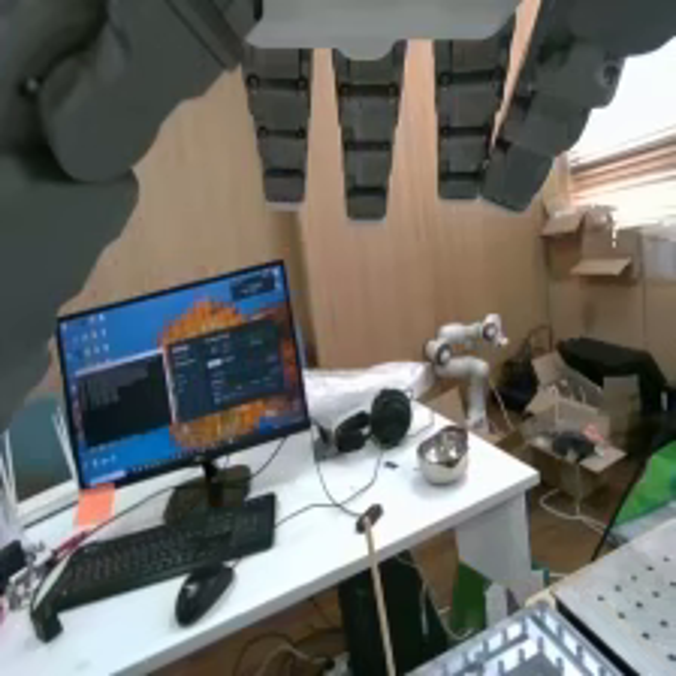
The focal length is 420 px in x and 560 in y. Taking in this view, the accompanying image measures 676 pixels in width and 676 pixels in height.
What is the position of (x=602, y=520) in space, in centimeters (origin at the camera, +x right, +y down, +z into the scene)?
(120.1, 64.3, 189.6)

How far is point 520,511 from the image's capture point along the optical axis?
82.9cm

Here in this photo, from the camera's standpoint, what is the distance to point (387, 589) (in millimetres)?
1042

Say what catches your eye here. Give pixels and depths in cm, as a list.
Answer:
- desk (324,529): 81.1 cm
- monitor (188,378): 99.6 cm

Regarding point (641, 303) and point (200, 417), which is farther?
point (641, 303)

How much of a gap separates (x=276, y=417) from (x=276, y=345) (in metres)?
0.13

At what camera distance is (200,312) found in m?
1.00

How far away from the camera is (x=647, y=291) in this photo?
2549mm

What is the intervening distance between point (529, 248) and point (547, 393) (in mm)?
1091

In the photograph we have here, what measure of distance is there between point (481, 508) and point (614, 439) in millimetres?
1736

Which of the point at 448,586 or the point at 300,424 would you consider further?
the point at 448,586

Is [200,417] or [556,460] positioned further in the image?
[556,460]

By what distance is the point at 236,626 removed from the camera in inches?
25.90

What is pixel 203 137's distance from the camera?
2618 mm

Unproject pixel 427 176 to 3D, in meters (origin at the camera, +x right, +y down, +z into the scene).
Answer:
(0.589, -0.839, 2.875)

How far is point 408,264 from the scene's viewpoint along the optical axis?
2830 millimetres

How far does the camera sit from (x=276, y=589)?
690 mm

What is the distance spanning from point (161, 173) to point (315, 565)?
93.52 inches
